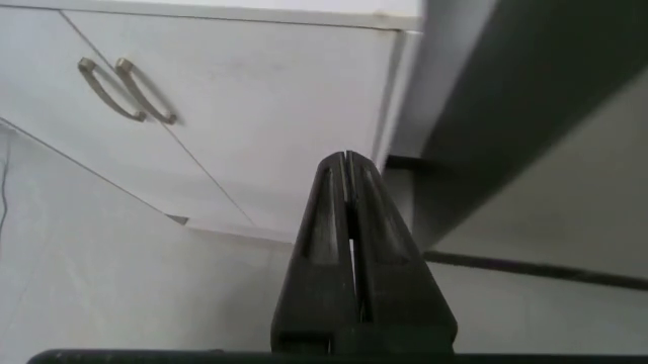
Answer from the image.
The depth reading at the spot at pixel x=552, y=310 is 990 mm.
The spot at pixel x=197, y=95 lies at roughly 414 mm from the camera.
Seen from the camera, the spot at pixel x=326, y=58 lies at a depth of 331 mm.
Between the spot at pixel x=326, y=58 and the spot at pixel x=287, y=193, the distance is 404 mm.
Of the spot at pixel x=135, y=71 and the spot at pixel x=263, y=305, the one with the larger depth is the spot at pixel x=263, y=305.
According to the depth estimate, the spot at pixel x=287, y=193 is 698 mm from the camera.
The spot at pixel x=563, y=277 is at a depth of 1016 mm.
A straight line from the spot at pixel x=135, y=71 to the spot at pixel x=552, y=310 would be 1205 mm long.
